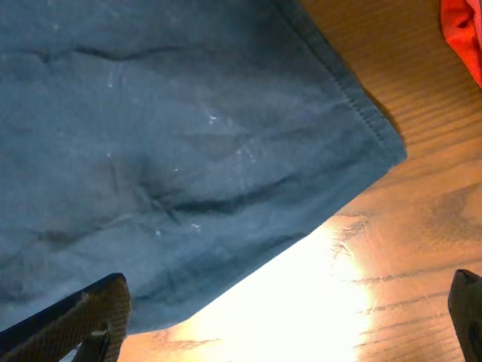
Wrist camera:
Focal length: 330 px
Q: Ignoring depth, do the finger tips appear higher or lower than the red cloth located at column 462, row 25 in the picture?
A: Lower
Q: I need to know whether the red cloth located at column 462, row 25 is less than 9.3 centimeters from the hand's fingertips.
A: No
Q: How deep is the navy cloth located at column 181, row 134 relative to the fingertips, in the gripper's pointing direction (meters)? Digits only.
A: 0.146
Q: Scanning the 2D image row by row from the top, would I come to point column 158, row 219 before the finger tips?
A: Yes
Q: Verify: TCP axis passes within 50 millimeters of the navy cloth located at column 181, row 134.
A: No
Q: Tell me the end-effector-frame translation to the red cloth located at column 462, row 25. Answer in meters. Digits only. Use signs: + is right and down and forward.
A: 0.107, -0.075, 0.147
